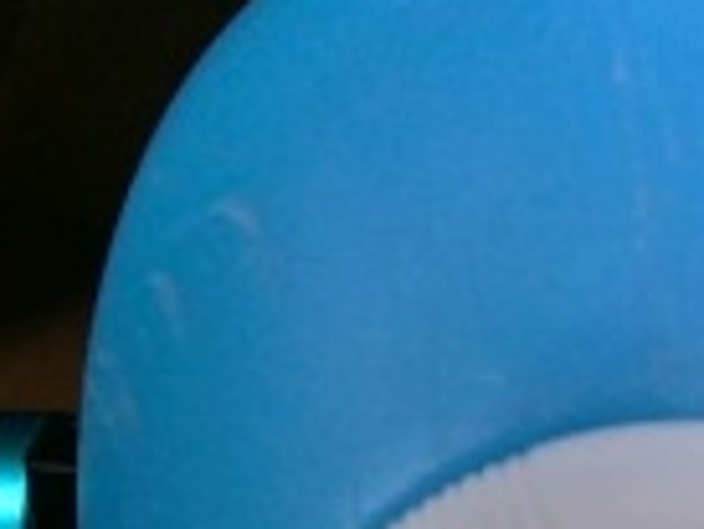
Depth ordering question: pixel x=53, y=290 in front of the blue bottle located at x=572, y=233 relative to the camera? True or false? False
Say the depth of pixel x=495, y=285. 0.070 m
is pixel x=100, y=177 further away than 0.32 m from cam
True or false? False
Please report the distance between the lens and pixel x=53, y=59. 0.211 m
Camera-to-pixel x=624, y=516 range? 0.060 m
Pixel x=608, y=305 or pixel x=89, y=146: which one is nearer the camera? Pixel x=608, y=305
